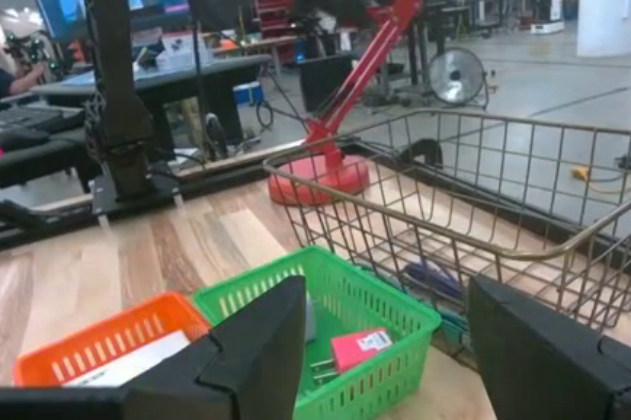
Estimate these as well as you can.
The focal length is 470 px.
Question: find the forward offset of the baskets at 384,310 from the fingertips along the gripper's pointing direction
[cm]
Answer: 19.9 cm forward.

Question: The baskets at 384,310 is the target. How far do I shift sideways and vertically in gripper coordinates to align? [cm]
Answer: 1.9 cm right and 12.9 cm down.

